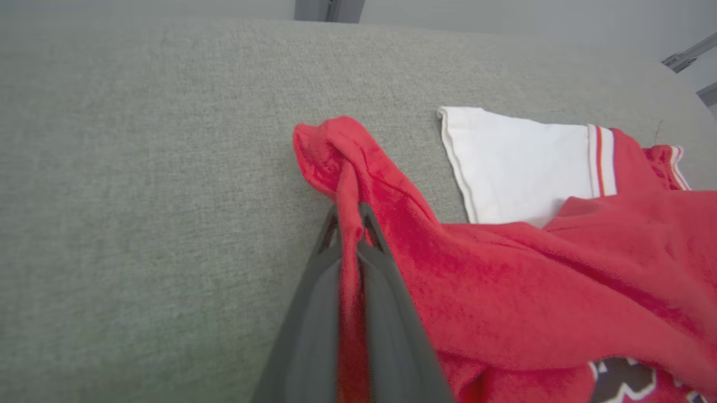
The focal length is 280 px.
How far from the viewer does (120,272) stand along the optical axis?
0.306 feet

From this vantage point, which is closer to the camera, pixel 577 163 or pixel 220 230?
pixel 220 230

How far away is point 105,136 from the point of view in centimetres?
11.0

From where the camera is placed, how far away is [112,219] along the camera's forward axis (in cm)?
9.9

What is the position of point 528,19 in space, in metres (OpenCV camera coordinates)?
(0.343, -0.349, 0.533)

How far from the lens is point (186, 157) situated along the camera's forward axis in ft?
0.374

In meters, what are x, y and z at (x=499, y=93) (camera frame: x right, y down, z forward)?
(0.095, -0.067, 0.181)

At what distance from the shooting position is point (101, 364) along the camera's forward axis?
83 millimetres

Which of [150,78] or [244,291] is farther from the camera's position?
[150,78]

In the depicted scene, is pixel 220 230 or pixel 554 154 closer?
pixel 220 230

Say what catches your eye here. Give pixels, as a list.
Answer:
- garment (331,150)

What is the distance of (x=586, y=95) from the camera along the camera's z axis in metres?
0.210

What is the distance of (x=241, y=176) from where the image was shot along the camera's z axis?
116 millimetres

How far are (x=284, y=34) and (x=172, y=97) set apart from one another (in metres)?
0.077

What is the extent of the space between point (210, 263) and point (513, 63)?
0.777 feet

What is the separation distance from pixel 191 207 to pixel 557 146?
20.5 cm

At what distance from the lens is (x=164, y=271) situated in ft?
0.317

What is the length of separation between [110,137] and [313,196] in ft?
0.286
